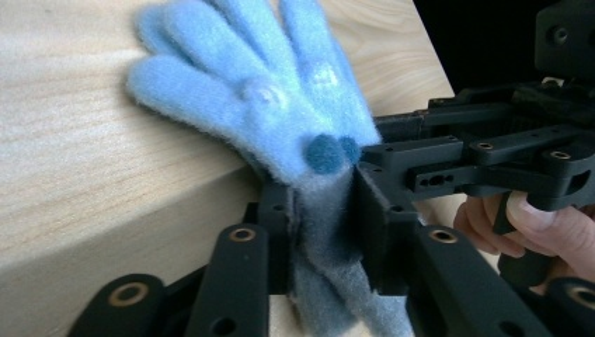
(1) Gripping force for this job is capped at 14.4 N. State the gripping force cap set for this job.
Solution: 14.4 N
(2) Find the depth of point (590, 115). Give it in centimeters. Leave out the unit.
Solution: 12.6
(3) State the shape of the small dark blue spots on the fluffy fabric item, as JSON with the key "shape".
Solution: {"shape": "round"}
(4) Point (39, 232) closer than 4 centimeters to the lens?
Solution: No.
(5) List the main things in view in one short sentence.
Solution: A fluffy blue glove, a black gripper, a wood-grain surface and part of a person's hand are in view.
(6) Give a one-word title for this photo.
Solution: Gripping
